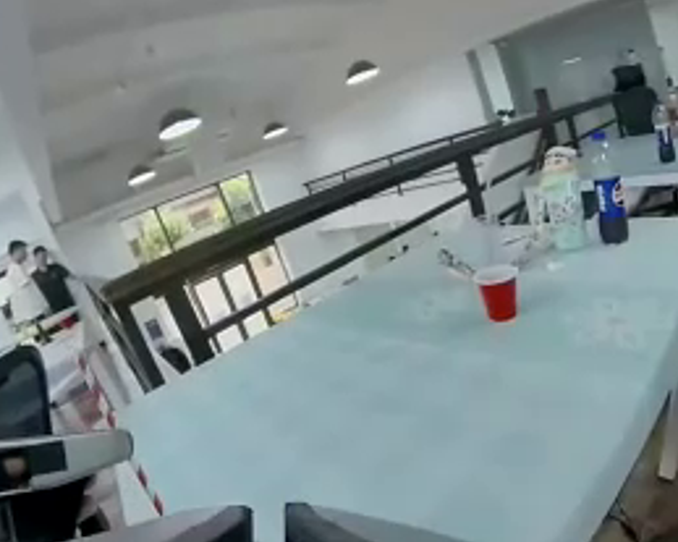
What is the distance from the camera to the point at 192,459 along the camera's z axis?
1.791ft

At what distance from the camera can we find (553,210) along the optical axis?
852mm

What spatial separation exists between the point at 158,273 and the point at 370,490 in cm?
82.7

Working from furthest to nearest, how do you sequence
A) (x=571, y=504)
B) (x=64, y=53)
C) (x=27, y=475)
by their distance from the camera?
(x=64, y=53), (x=571, y=504), (x=27, y=475)

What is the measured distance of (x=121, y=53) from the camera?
412.9 cm

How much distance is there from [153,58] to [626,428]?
5.825 m

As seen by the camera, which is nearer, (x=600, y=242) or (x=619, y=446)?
(x=619, y=446)

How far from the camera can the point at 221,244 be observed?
3.660 feet

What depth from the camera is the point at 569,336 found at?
57.0 centimetres

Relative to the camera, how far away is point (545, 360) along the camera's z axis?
1.758 ft

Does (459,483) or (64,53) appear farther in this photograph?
(64,53)

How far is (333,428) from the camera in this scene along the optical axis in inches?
21.05

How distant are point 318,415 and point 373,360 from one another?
0.158m

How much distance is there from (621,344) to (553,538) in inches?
12.83

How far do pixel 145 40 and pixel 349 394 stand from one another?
205.13 inches

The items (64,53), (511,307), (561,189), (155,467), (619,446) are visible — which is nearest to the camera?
(619,446)

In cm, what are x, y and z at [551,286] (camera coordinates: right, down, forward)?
(40.8, 2.6, 74.0)

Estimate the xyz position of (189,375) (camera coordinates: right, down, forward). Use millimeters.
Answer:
(-355, 252, 887)

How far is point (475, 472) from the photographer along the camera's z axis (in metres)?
0.388

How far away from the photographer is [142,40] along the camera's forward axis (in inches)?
162.53

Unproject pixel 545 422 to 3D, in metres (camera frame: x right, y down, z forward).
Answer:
(0.242, 0.168, 0.423)

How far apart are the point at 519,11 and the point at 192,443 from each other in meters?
6.413

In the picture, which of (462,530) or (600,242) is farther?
(600,242)
